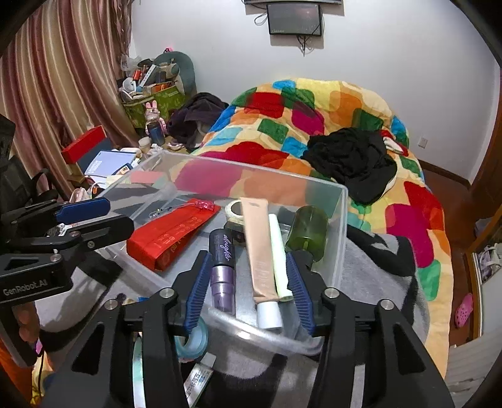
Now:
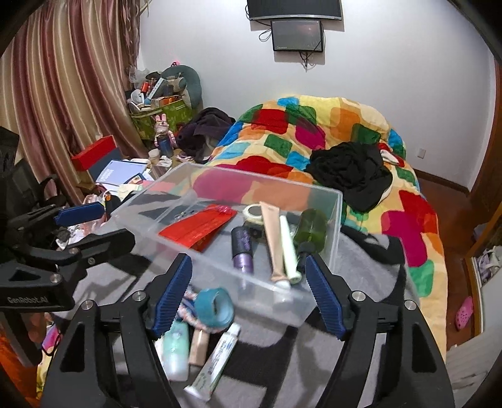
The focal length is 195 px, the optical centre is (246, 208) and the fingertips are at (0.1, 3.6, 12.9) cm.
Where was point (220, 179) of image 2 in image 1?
[206, 168]
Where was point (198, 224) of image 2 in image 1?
[172, 225]
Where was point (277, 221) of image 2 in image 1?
[263, 220]
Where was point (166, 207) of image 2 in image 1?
[141, 203]
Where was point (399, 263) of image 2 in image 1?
[411, 274]
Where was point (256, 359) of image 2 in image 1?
[236, 392]
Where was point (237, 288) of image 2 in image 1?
[213, 309]
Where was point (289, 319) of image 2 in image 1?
[276, 346]
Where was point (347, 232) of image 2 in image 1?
[352, 234]
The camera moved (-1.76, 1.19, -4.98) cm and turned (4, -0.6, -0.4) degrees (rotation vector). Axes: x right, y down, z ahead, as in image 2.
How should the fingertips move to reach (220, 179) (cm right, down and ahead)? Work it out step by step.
Same point in image 1: (206, 168)
Lens distortion: too large to triangulate
Depth by eye: about 30.3 cm
Right of the camera = (x - centre x) * depth / focal length = (220 - 246) * 30.3 / 195 = -4.0 cm
Down from the camera = (y - centre y) * depth / focal length = (179 - 208) * 30.3 / 195 = -4.5 cm
From the fingertips = (right, down, depth) - fingertips = (-4.0, -4.5, 30.3) - (0.1, 3.6, 12.9) = (-4.1, -8.1, 17.4) cm
Between the fingers? no
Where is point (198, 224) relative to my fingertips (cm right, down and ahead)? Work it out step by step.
Same point in image 1: (172, 225)
Lens distortion: too large to triangulate
Depth by eye: about 27.0 cm
Right of the camera: about -7.0 cm
Down from the camera: about 2.4 cm
From the fingertips = (right, down, depth) - fingertips = (-7.0, 2.4, 27.0) - (0.1, 3.6, 12.9) = (-7.1, -1.2, 14.1) cm
Between the fingers? no
